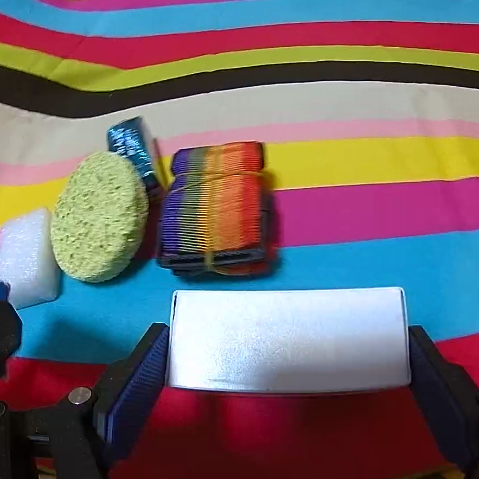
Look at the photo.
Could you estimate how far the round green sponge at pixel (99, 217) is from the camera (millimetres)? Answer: 170 mm
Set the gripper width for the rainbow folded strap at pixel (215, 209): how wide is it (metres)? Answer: 0.059 m
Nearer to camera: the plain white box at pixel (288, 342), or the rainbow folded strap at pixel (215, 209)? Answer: the plain white box
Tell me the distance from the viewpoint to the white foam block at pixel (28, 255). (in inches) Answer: 6.5 in
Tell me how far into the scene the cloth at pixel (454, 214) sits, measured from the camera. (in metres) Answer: 0.196 m
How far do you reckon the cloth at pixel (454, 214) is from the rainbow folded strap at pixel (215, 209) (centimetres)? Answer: 14.8 cm
